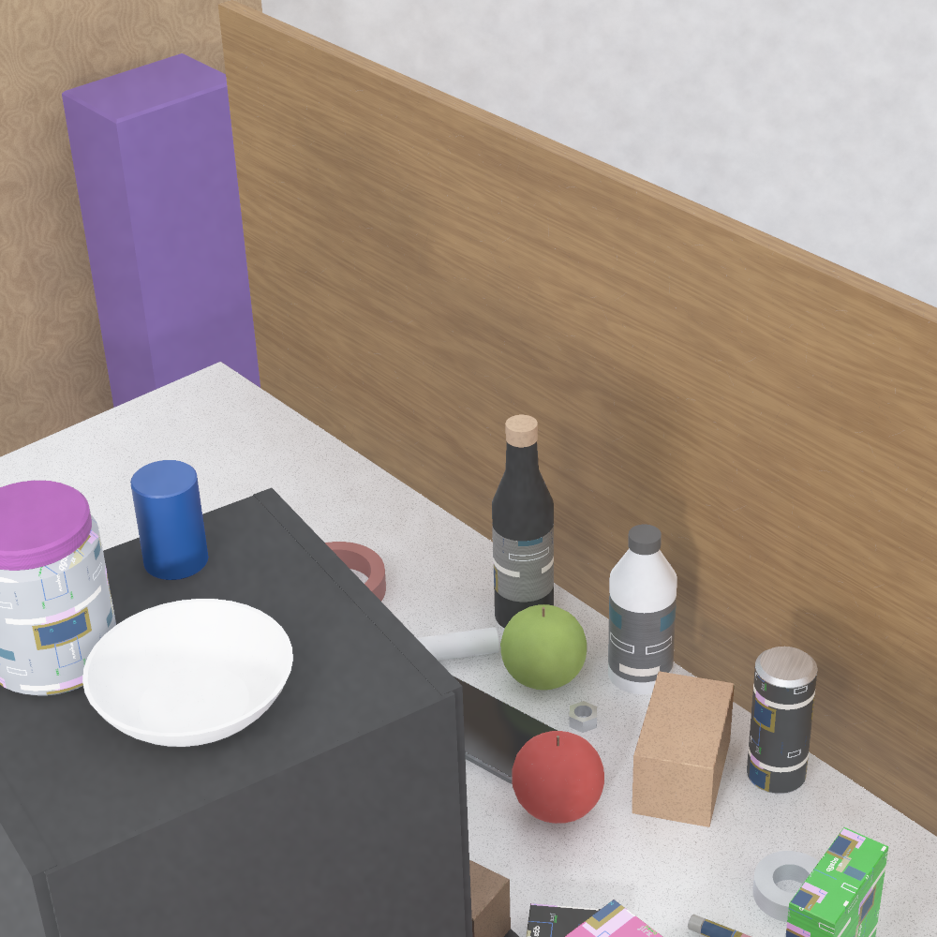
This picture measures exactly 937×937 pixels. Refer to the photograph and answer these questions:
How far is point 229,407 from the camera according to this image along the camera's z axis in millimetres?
2171

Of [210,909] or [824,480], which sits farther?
[824,480]

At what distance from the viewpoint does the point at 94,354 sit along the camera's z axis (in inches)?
109.92

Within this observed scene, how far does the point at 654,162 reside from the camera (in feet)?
11.980

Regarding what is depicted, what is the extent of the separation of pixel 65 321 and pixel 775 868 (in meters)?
1.590

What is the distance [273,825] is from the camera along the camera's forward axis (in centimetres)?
111.5

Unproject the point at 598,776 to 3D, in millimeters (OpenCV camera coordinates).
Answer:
(112, 266, 1566)

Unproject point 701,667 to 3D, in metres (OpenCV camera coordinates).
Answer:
(0.237, 0.203, 1.841)

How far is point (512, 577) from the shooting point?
5.812 ft

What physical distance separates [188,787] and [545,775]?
1.720 ft

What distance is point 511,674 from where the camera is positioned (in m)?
1.721

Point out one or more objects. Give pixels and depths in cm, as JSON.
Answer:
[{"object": "jar", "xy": [50, 587], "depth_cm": 110.7}, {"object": "bottle", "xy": [641, 614], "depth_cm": 167.3}]

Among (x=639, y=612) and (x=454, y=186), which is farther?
(x=454, y=186)

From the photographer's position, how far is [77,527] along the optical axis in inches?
43.73

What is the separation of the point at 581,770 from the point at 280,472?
0.641m

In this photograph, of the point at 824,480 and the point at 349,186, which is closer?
the point at 824,480

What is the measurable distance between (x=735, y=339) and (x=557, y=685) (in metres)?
0.370

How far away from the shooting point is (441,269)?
191.5 cm
